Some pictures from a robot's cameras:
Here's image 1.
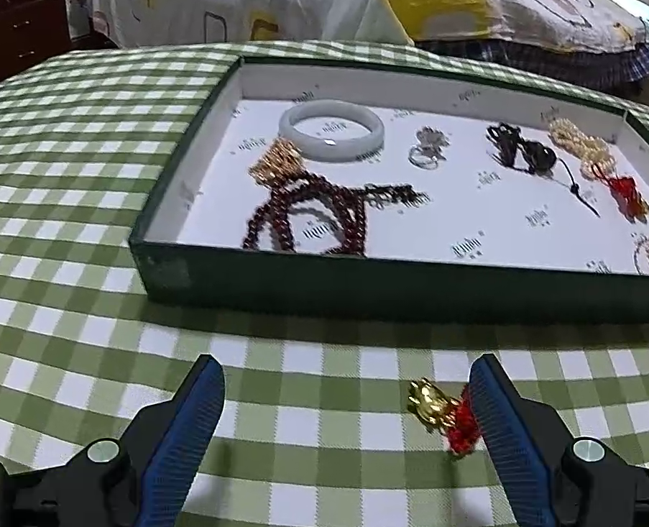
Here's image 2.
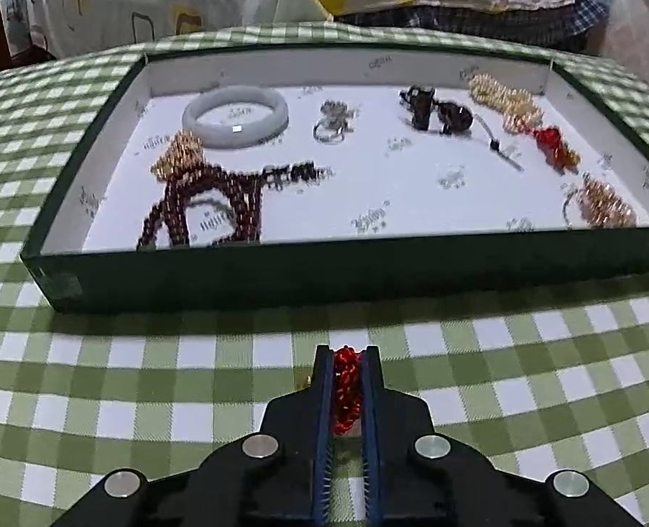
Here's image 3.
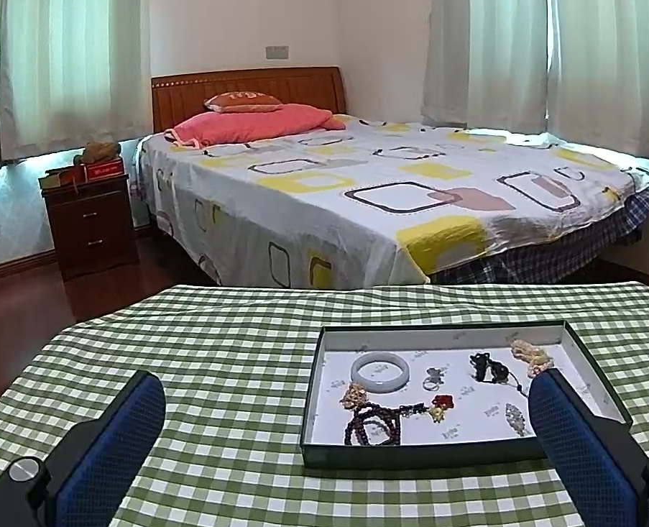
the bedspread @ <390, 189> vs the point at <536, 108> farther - the point at <536, 108>
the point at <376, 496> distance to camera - 35.5 cm
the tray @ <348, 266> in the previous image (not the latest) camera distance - 16.0 cm
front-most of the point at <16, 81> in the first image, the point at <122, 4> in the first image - the point at <16, 81> in the first image
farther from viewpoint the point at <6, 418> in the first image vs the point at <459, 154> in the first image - the point at <459, 154> in the first image
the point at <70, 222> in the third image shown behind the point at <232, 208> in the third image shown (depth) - 66.6 cm
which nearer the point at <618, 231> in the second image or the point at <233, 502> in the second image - the point at <233, 502> in the second image
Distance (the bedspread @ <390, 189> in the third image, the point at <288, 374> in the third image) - 66.6 cm
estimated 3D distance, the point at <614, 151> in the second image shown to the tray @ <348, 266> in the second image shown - 22.5 cm
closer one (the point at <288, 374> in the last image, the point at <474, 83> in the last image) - the point at <288, 374> in the last image
